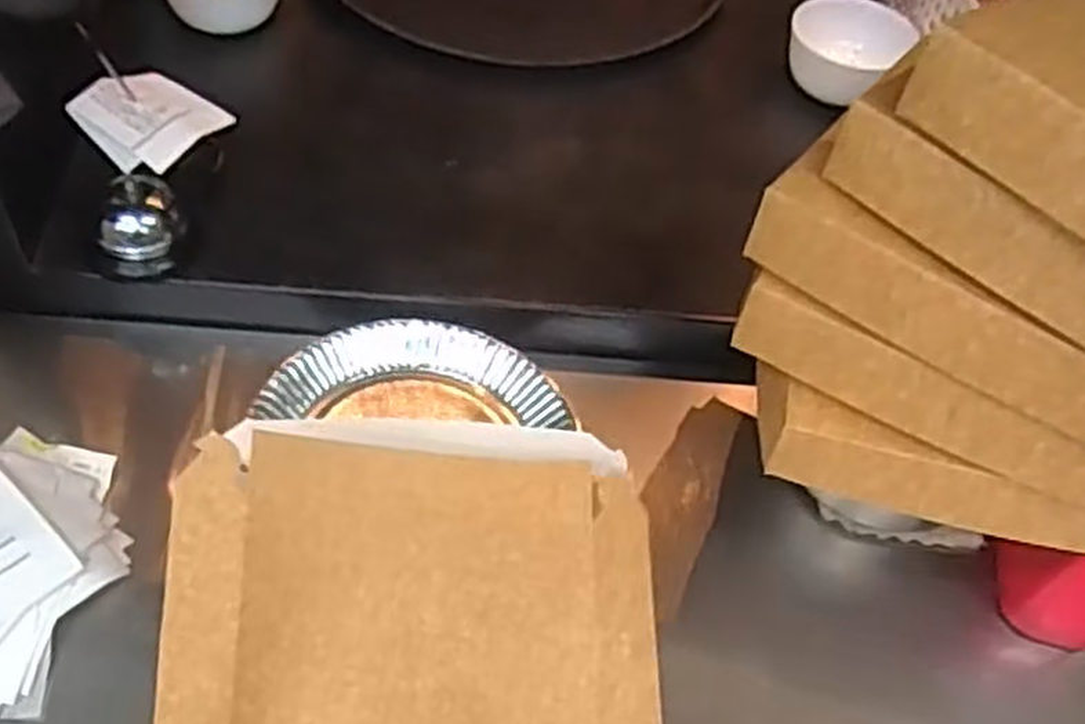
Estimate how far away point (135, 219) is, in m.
0.685
